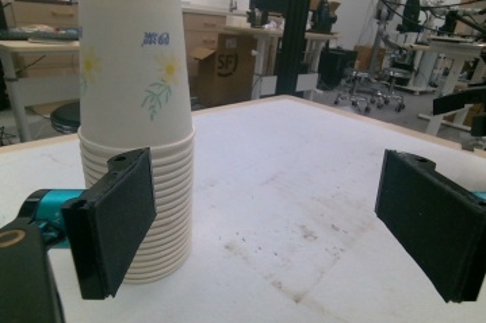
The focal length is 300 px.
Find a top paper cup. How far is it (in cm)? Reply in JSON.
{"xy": [134, 91], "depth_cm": 15.3}
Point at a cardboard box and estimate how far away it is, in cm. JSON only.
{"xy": [224, 79], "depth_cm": 269.2}
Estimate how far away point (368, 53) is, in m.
4.719
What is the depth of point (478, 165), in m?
0.459
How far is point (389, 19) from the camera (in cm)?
423.1
